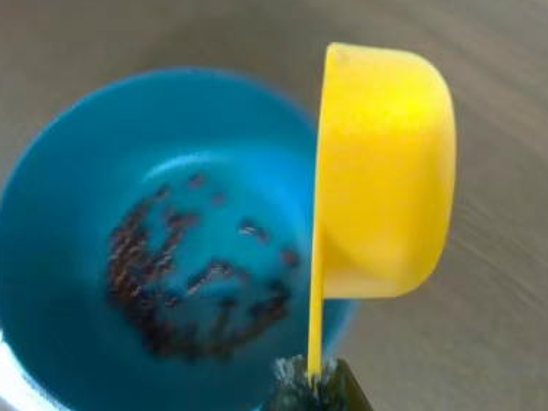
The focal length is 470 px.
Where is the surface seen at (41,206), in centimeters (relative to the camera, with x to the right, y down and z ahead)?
(-11.4, 0.0, 24.4)

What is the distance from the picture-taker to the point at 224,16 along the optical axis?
369 millimetres

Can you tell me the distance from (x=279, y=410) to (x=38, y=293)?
0.660 ft

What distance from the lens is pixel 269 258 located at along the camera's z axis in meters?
0.274

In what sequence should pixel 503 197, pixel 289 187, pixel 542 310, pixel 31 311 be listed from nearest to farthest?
pixel 31 311
pixel 289 187
pixel 542 310
pixel 503 197

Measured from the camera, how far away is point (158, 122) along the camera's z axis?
0.866 ft

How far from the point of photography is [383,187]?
9.9cm

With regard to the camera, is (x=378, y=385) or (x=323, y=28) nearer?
(x=378, y=385)

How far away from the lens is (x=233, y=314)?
10.55 inches

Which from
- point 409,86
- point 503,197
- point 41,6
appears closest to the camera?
point 409,86

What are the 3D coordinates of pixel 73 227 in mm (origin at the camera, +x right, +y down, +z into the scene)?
(-107, 12, 263)

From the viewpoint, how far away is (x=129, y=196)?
0.285 m

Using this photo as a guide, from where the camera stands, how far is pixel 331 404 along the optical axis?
7.3 cm

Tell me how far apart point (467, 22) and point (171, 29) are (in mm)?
232

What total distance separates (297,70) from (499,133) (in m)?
0.158

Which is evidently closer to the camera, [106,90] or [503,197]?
[106,90]

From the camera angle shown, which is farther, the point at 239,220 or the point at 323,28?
the point at 323,28

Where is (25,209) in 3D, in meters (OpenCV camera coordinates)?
(-0.117, 0.002, 0.236)

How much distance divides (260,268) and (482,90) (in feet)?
0.716

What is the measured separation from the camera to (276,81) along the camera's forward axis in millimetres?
351

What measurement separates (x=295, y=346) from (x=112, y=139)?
0.148 m

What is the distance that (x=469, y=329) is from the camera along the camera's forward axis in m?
0.295

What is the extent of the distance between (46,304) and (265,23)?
25.0cm
